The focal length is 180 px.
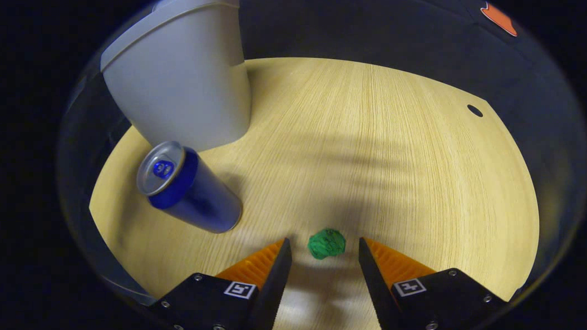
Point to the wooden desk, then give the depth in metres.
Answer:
[396,152], 0.191 metres

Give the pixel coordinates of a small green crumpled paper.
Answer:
(326, 243)

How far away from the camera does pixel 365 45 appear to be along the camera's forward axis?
0.321 metres

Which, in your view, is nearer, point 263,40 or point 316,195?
point 316,195

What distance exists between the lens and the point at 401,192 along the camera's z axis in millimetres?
162

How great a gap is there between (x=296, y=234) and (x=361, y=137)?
151 mm

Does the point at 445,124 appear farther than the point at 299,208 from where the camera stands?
Yes

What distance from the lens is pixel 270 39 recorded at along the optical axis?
1.196 feet

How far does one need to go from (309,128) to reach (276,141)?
1.87 inches

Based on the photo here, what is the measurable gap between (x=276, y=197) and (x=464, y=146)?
294 millimetres

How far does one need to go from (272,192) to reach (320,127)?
114 millimetres

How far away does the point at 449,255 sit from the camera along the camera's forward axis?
0.109 m

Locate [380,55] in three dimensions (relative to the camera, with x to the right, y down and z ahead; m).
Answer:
(0.202, -0.315, 0.327)

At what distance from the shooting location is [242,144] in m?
0.230

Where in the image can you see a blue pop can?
(187, 193)

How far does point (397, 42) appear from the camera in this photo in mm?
275

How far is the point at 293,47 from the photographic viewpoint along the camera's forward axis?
0.376m

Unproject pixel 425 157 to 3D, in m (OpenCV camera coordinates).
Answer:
(0.165, -0.012, 0.181)

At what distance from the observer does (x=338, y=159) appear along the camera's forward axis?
195mm

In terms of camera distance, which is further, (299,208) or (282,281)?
(299,208)
